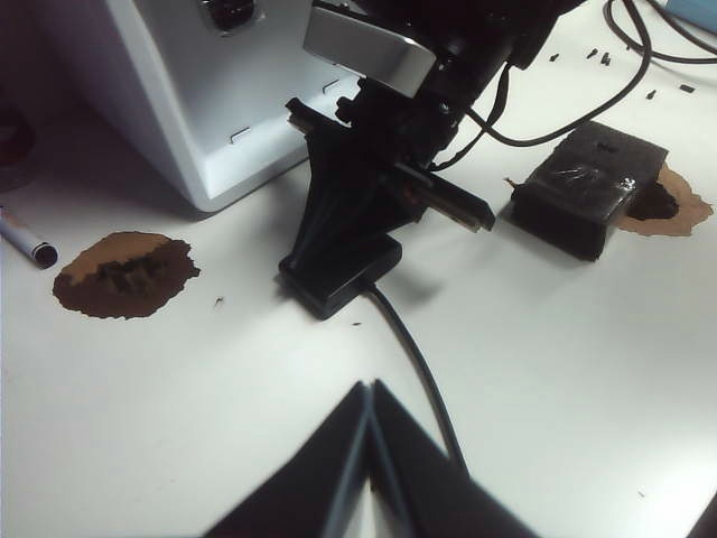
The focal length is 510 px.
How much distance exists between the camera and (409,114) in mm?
292

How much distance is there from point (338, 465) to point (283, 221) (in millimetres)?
342

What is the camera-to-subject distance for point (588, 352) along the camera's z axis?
0.32 metres

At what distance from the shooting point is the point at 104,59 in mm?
356

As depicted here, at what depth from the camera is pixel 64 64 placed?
0.48 metres

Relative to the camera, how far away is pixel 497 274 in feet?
1.17

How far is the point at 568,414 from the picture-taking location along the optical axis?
0.958 ft

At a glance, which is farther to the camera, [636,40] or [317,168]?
[636,40]

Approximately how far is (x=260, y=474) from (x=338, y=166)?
7.30 inches

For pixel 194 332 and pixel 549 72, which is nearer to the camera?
pixel 194 332

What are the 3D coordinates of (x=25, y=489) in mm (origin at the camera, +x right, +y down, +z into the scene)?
(-196, 125, 290)

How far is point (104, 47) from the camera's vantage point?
33.6 cm

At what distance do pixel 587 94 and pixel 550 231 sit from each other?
0.619 feet

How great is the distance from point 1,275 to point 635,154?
19.30 inches

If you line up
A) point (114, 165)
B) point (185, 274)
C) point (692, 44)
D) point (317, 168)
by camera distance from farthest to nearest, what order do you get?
1. point (692, 44)
2. point (114, 165)
3. point (185, 274)
4. point (317, 168)

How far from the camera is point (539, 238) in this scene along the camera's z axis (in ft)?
1.22

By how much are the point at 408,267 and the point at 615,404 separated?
0.508 ft

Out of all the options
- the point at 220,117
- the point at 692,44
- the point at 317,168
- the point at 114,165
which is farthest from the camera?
the point at 692,44

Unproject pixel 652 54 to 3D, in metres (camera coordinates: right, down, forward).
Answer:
(0.281, -0.214, 0.504)

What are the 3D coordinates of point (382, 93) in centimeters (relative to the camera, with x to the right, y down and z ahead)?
(0.8, -10.4, 29.8)

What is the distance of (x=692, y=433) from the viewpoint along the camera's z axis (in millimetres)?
282

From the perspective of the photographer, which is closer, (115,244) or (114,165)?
(115,244)

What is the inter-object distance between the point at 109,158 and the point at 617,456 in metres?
0.47
